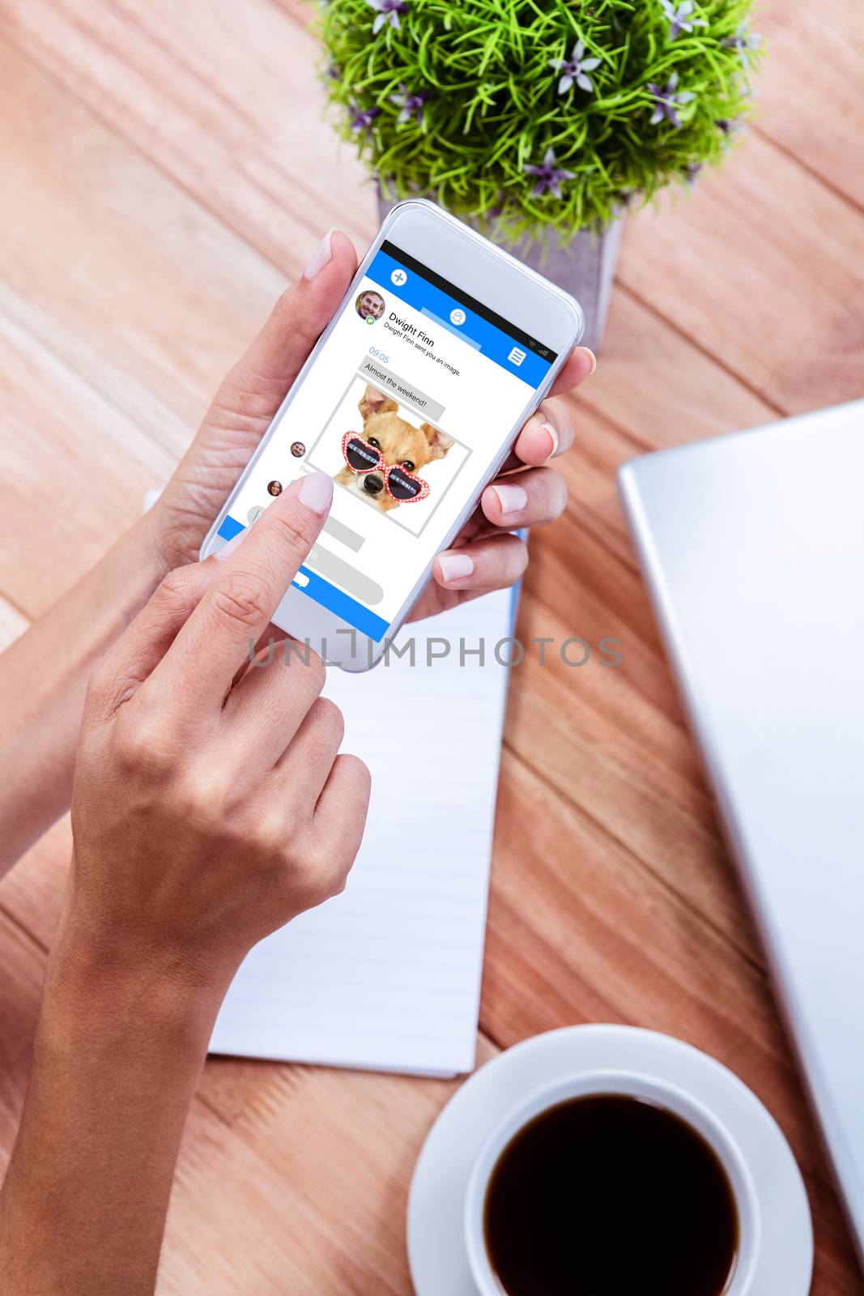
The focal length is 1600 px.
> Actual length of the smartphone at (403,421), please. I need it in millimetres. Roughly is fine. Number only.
139
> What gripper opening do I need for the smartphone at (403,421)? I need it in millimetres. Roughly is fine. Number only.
70
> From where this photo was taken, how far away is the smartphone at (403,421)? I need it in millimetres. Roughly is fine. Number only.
504
